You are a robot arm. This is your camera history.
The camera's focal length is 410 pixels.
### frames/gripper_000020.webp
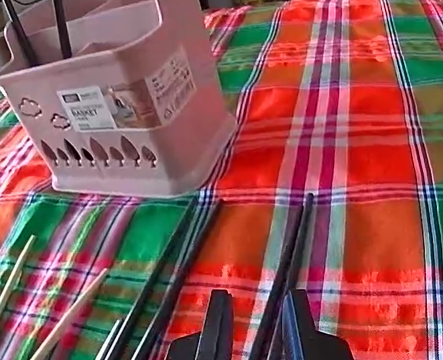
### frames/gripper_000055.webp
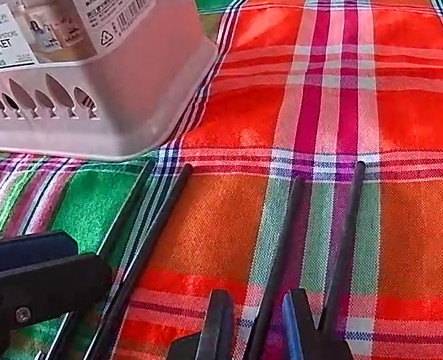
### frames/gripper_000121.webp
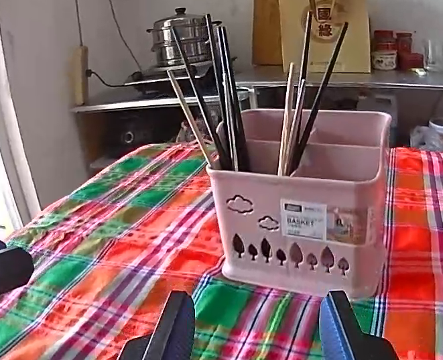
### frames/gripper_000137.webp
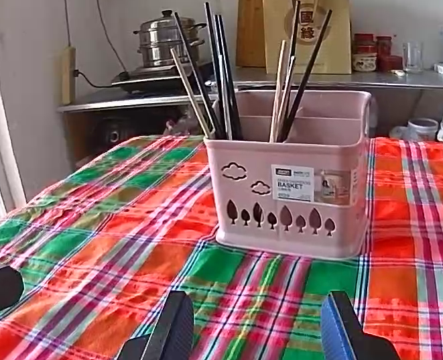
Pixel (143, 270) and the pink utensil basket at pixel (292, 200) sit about 0.155 m from each other.
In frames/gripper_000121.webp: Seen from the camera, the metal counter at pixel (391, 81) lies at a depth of 1.175 m.
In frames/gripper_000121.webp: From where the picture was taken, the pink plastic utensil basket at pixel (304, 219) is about 0.324 m away.
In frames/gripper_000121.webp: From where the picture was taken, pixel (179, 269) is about 0.398 m away.
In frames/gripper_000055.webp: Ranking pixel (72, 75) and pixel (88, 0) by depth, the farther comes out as pixel (72, 75).
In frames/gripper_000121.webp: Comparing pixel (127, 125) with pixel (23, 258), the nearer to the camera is pixel (23, 258).
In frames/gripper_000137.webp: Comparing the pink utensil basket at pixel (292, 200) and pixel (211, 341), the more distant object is the pink utensil basket at pixel (292, 200).
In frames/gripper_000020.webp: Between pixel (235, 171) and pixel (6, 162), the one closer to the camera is pixel (235, 171).
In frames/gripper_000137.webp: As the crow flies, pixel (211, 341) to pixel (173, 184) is 0.314 m.
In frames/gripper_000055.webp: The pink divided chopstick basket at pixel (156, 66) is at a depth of 0.183 m.
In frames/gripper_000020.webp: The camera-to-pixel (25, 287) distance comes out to 0.250 m.
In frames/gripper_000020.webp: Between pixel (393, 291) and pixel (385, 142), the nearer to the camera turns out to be pixel (393, 291).
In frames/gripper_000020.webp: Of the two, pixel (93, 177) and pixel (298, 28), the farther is pixel (298, 28).
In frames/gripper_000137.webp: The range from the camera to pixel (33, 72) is 1.424 m.
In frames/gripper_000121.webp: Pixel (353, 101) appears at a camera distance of 1.533 m.
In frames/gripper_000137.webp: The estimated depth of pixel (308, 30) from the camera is 1.377 m.
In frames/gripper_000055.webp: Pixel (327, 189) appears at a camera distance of 0.148 m.
